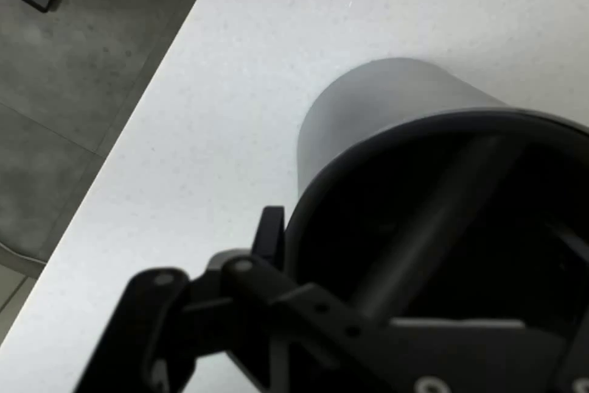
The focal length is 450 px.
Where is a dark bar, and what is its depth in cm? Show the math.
Position in the image: (408, 262)
Edge pixels: (417, 209), (458, 240)
Span in pixels = √((458 − 417)² + (240 − 209)²) = 51 px
Actual span ≈ 2.3 cm
Distance from the camera = focal length × actual span / span in pixels = 450 × 2.3 / 51 = 20.3 cm
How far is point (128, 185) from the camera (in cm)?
35.4
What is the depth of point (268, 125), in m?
0.342
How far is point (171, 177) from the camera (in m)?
0.354
